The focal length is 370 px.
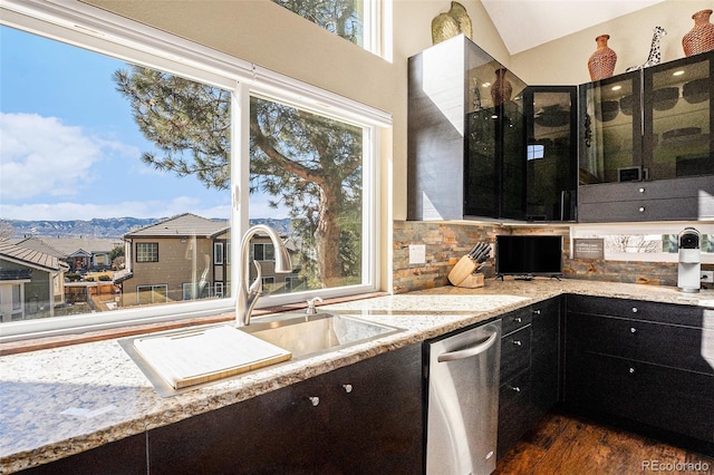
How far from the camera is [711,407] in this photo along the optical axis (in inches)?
78.9

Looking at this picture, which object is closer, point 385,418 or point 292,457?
point 292,457

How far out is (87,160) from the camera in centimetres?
132

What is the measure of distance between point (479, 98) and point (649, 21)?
171cm

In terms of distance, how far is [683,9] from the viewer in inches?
103

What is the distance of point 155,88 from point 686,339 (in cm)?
295

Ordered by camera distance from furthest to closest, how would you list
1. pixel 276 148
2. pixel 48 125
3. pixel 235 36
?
pixel 276 148 → pixel 235 36 → pixel 48 125

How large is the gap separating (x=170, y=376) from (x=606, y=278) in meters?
3.16

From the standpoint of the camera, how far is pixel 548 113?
9.14 feet

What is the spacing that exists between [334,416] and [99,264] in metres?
1.02

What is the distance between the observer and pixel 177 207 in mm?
1536

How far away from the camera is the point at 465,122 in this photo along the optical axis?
7.05 ft

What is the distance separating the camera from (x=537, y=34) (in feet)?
10.7

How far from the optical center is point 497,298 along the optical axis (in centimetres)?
213

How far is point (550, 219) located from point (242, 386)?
8.67 feet

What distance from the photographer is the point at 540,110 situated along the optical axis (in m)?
2.78

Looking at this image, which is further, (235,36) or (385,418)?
(235,36)

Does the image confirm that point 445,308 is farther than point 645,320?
No

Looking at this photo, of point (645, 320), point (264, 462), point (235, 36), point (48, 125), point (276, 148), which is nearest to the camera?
point (264, 462)

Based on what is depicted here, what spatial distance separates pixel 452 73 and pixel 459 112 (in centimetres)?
24

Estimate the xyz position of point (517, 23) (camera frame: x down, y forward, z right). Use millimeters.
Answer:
(-1862, 3215, 1395)

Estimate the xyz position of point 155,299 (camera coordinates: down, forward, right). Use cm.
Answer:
(25, 148, -81)

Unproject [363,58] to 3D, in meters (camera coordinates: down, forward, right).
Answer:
(-1.01, 2.07, 0.03)
